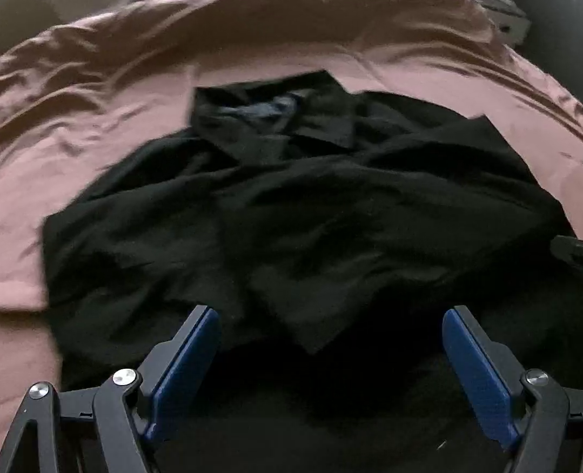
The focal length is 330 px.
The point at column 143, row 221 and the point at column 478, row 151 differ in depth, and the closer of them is the point at column 143, row 221.
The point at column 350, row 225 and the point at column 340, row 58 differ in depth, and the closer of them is the point at column 350, row 225.
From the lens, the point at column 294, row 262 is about 23.3 cm away.
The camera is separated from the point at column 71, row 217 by 25.3 cm.
